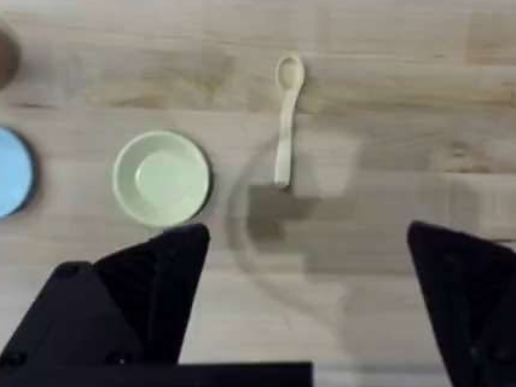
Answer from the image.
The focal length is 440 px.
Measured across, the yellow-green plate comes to 8.1 cm.
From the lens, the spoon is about 37.0 cm away.
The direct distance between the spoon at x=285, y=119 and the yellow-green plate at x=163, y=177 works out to 11.4 cm.
